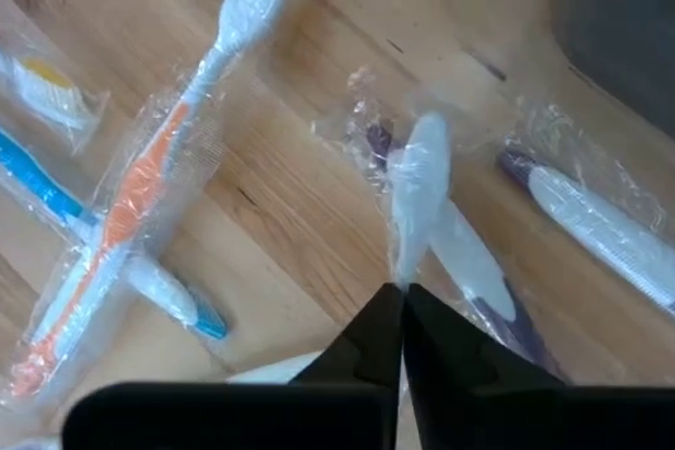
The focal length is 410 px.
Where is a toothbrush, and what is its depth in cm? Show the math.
Position in the image: (640, 257)
Edges: (626, 279), (658, 238)
Size in the image = √((658 - 626)² + (279 - 238)²) = 52 px
Physical size ≈ 1.4 cm
Distance from the camera = focal length · physical size / size in the image = 410 · 1.4 / 52 = 11.0 cm
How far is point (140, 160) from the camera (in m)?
0.14
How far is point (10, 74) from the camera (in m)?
0.16
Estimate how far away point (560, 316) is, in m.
0.12
